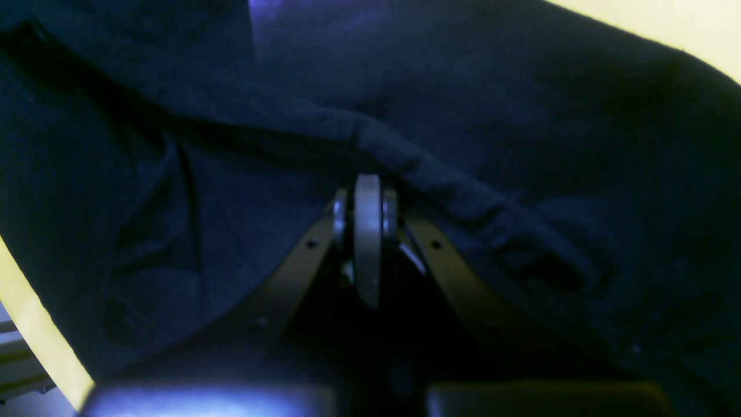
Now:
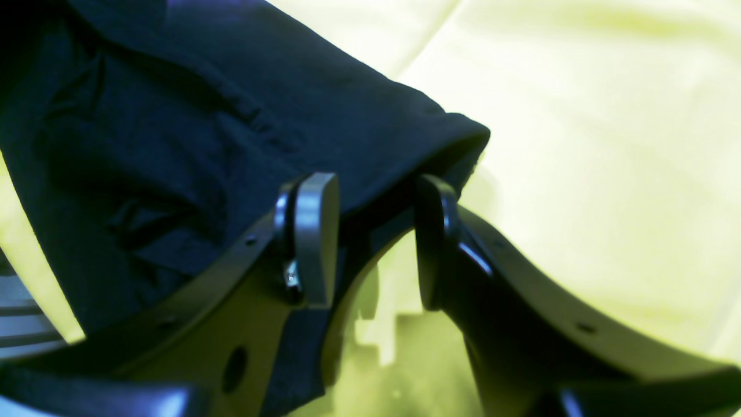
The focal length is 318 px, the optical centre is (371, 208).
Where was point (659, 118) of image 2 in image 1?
out of view
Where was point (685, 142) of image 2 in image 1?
out of view
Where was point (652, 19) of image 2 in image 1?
out of view
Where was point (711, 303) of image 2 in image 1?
out of view
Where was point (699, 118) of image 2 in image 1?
out of view
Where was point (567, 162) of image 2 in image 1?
out of view
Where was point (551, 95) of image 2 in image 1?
out of view
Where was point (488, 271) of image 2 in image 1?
on the gripper
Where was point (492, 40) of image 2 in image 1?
out of view
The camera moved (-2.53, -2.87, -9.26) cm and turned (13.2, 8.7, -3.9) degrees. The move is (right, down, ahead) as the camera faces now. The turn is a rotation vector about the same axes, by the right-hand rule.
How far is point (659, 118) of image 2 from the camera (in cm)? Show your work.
Match in image 1: out of view, so can't triangulate
Depth by eye ≈ 20.5 cm
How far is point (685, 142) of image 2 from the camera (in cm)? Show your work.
Match in image 1: out of view, so can't triangulate
Depth by eye ≈ 20.1 cm
